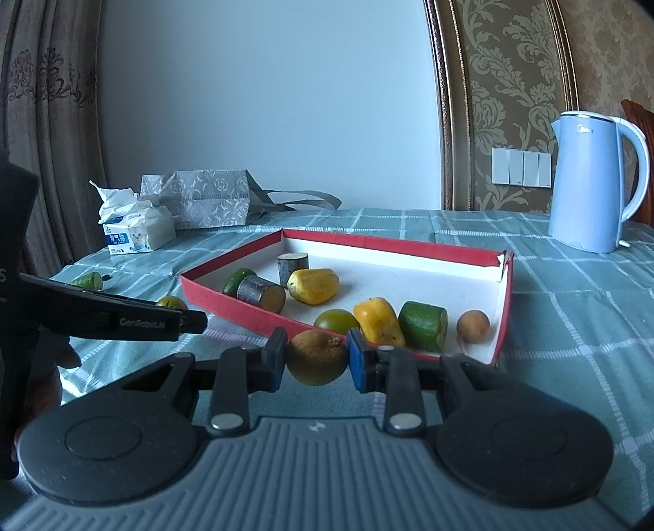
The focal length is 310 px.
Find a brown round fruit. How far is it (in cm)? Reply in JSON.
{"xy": [316, 358], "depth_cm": 12.2}
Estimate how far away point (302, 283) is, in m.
0.297
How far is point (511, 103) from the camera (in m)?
0.560
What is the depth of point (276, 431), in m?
0.053
